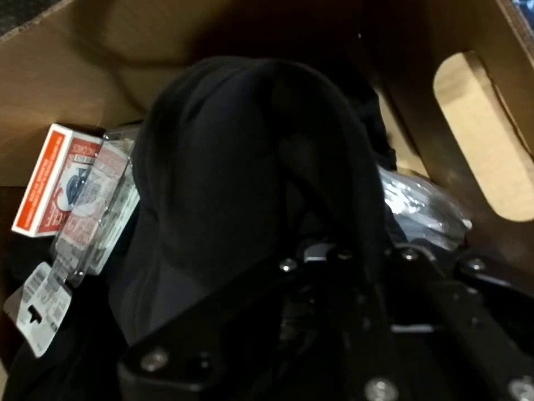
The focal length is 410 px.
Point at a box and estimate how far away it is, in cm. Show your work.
Position in the image: (69, 151)
Endpoints: (35, 237), (76, 132)
Span in pixels = sqrt((76 - 35)**2 + (237 - 132)**2) = 113 px
Actual span ~ 8.9 cm
Distance = focal length * actual span / span in pixels = 410 * 8.9 / 113 = 32.3 cm
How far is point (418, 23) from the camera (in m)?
0.28
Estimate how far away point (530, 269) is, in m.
0.29
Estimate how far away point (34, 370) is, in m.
0.28
